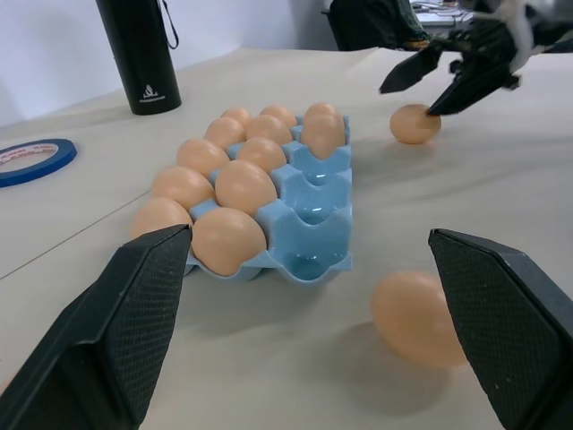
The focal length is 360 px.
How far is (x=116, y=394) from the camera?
0.202 feet

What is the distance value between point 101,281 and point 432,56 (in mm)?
379

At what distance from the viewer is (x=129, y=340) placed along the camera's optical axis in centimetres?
6.4

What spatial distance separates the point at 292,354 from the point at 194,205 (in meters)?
0.113

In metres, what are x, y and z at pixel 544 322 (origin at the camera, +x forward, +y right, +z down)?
(0.060, 0.045, 0.019)

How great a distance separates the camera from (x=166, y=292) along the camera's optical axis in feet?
0.269

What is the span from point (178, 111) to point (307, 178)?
33.4 cm

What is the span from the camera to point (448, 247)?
9.4cm

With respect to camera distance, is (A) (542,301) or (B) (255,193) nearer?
(A) (542,301)

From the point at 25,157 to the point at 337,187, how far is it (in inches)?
14.97

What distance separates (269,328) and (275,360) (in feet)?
0.069

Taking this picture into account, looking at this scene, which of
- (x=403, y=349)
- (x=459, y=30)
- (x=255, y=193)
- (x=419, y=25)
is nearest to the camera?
(x=403, y=349)

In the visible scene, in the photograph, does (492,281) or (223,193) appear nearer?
(492,281)

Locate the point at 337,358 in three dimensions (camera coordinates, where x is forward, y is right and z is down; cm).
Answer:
(16.7, 2.4, 6.8)

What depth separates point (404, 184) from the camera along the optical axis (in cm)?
29.8

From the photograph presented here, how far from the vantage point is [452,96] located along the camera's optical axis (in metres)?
0.317

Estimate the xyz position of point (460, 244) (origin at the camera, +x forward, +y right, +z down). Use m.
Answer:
(0.087, 0.043, 0.007)

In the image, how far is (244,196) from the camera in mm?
224

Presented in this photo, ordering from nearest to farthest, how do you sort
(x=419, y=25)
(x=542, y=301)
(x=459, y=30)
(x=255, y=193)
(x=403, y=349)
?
(x=542, y=301) < (x=403, y=349) < (x=255, y=193) < (x=459, y=30) < (x=419, y=25)

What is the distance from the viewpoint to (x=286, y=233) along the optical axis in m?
0.212

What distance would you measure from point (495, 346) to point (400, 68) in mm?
350

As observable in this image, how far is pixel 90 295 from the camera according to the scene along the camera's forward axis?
64 millimetres

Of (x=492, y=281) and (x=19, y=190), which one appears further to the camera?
(x=19, y=190)
